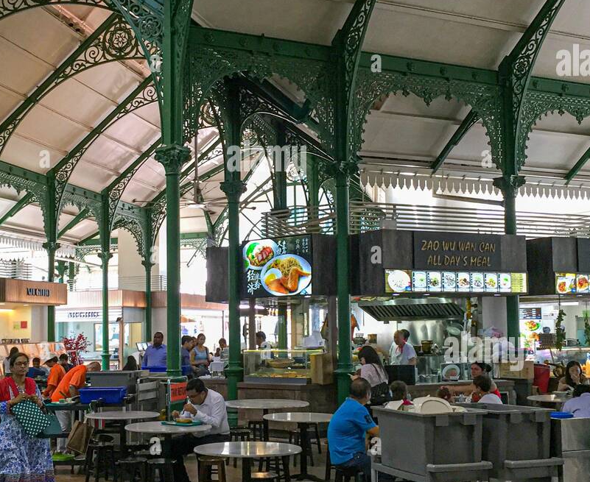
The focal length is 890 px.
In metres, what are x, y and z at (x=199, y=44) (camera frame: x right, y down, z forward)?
(-1.60, -3.28, 14.68)

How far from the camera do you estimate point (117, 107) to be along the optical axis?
24.2 m

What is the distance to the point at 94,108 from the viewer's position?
24.1 m

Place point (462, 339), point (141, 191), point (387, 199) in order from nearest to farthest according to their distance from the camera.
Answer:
point (462, 339) < point (387, 199) < point (141, 191)

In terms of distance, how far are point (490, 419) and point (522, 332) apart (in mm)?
23079

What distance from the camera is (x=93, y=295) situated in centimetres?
3867

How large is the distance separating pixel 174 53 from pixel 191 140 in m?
4.23

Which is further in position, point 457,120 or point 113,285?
point 113,285

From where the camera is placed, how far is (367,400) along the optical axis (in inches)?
361

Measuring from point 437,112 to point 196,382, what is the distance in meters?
11.1

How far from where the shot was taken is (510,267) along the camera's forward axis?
1774 cm

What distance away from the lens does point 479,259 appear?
683 inches

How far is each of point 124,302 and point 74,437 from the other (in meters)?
20.2

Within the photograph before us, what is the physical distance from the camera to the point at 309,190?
21.0m

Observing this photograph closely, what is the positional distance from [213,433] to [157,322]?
24.5 metres

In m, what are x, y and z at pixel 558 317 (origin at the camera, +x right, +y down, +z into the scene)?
(5.81, 1.68, 19.95)

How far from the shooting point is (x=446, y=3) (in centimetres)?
1578

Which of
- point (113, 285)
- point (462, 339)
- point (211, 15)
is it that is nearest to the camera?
point (211, 15)

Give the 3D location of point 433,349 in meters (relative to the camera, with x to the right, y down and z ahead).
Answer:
(2.67, 2.10, 17.42)

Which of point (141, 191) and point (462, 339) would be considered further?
point (141, 191)

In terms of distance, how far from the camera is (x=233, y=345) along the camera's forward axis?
1642 cm

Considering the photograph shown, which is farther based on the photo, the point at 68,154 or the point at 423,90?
the point at 68,154

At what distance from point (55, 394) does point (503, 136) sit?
9685mm
